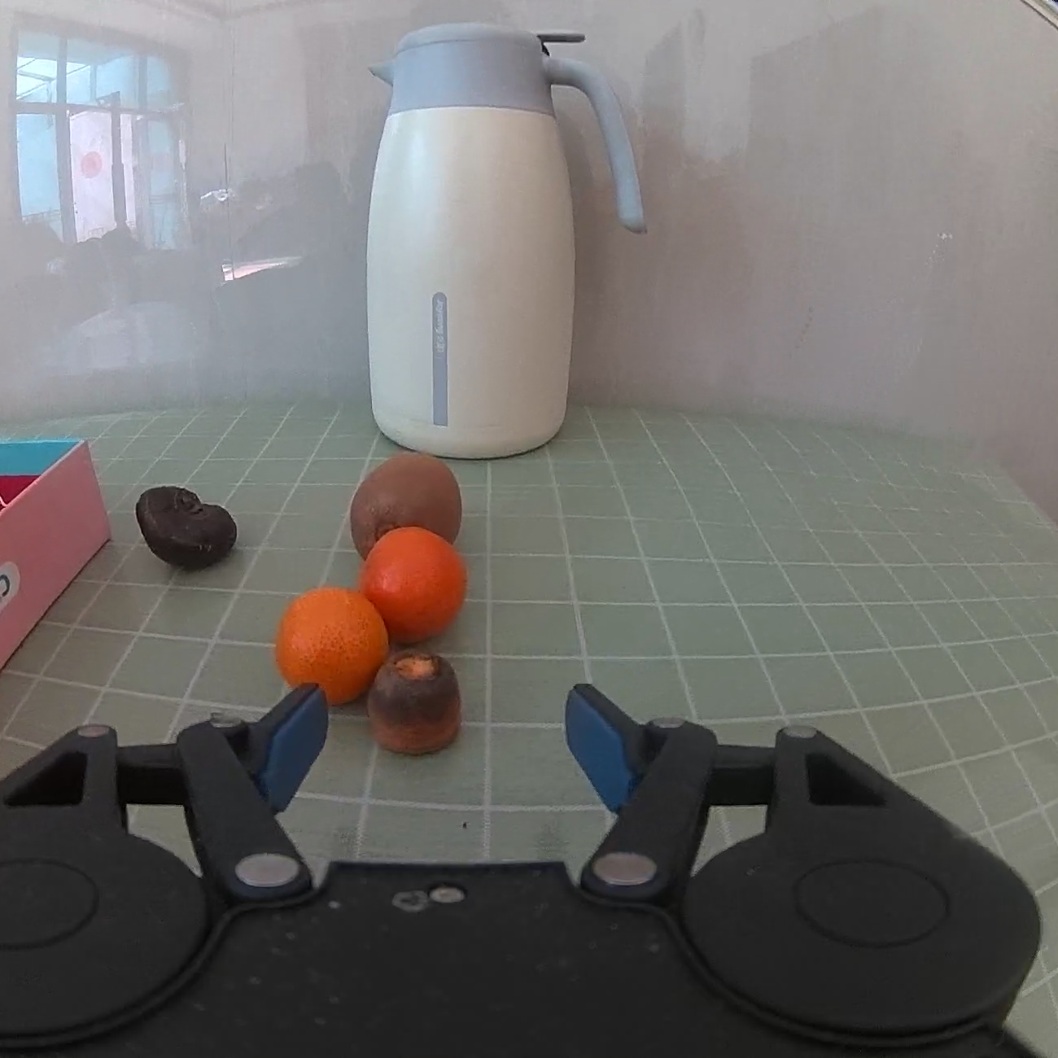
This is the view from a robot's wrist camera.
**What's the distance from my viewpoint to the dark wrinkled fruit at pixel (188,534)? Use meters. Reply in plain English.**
Measured from the camera, the dark wrinkled fruit at pixel (188,534) is 0.255 m away.

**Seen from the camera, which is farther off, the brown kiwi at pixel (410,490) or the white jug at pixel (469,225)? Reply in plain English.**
Of the brown kiwi at pixel (410,490) and the white jug at pixel (469,225), the more remote from the camera is the white jug.

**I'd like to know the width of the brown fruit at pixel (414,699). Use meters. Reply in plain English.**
For the brown fruit at pixel (414,699), the width is 0.028 m.

